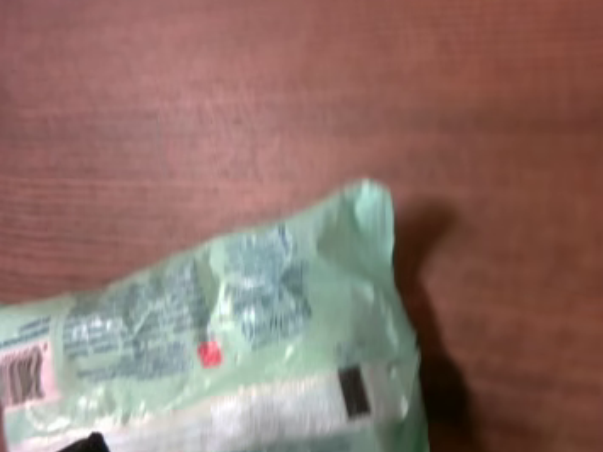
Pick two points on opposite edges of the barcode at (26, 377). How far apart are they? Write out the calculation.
Actual span ≈ 1.4 cm
Opposite edges: (20, 348), (31, 402)
Span in pixels = √((31 - 20)² + (402 - 348)²) = 55 px
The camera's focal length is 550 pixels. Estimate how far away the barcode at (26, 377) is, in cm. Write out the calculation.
Distance from the camera = focal length × actual span / span in pixels = 550 × 1.4 / 55 = 14.0 cm
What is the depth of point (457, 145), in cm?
12.9
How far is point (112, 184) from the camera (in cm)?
16.5
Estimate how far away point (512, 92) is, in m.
0.125
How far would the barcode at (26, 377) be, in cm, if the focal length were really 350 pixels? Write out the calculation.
Distance from the camera = focal length × actual span / span in pixels = 350 × 1.4 / 55 = 8.9 cm
